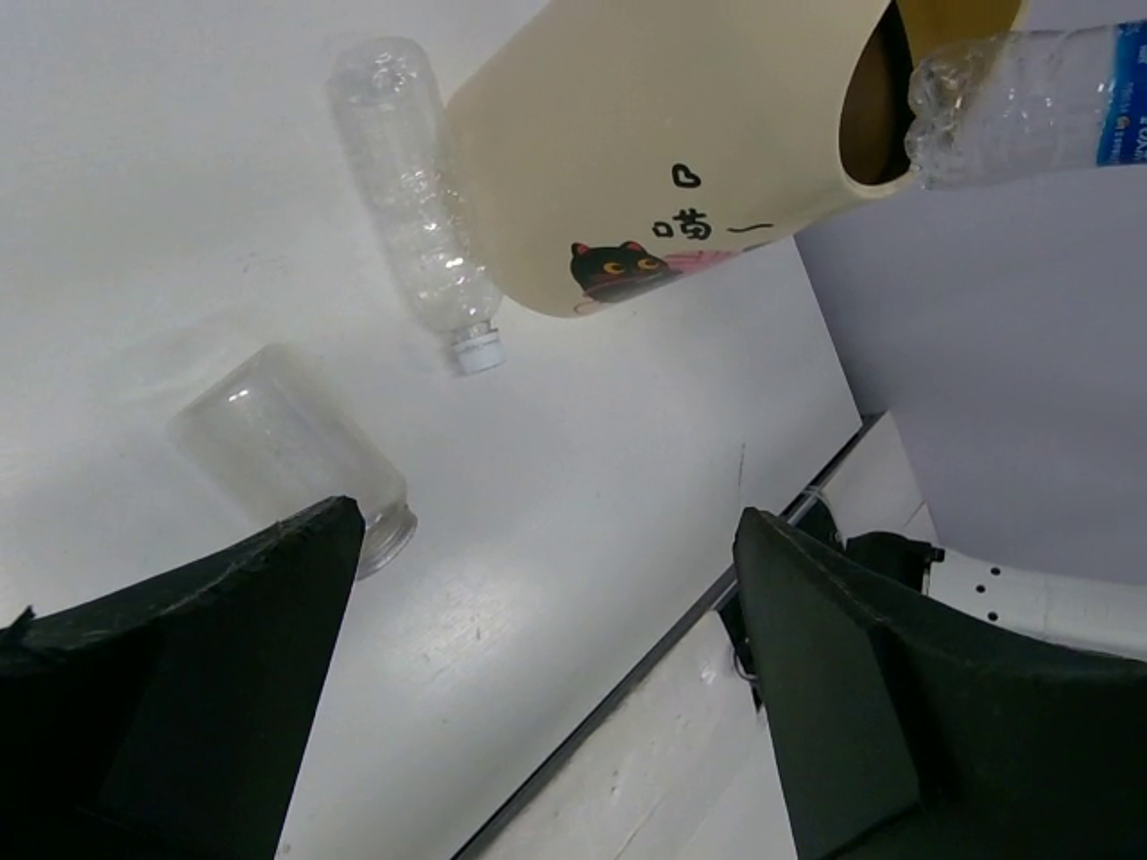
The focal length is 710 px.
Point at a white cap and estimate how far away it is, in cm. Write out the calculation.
Location: (479, 353)
Edges: (460, 361), (502, 346)
Size in the image = √((502 − 460)² + (361 − 346)²) = 45 px
Actual size ≈ 2.9 cm
Distance from the camera = focal length × actual size ÷ size in the image = 710 × 2.9 ÷ 45 = 45.8 cm
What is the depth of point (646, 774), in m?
0.548
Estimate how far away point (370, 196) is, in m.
0.458
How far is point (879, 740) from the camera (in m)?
0.080
